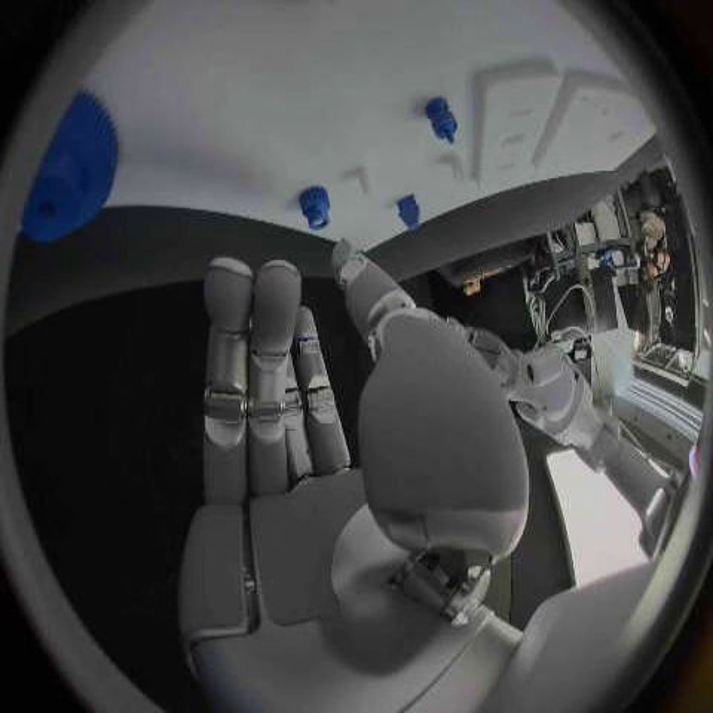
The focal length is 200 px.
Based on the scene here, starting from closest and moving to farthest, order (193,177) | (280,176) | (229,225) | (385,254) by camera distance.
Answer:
(193,177) < (280,176) < (229,225) < (385,254)

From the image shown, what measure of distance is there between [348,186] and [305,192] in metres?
0.033

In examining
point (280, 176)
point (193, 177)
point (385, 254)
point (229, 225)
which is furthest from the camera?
point (385, 254)

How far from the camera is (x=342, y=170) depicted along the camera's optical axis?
4.44 inches

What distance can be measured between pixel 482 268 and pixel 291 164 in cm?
138.3

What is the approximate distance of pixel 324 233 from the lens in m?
0.194

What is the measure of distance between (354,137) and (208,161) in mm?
79

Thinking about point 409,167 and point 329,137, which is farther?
point 409,167

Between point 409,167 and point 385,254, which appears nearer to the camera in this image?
point 409,167

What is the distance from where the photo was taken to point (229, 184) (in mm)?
88

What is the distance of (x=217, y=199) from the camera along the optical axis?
0.304 ft

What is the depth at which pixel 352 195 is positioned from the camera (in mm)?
144

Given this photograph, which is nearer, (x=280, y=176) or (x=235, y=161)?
(x=235, y=161)

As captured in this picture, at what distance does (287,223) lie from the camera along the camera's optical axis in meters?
0.152

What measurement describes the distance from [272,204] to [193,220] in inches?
2.39

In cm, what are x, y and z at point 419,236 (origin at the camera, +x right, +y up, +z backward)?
(11.2, 15.7, -29.2)

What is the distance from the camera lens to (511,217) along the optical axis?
0.259 metres

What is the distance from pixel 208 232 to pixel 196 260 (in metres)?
0.042

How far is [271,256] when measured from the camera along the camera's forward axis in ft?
0.691

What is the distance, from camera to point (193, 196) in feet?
0.263

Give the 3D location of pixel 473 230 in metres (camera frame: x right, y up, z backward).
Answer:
(0.234, 0.194, -0.313)

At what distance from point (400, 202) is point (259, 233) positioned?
5.33 inches

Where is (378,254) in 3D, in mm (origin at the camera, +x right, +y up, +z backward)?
(47, 143, -330)
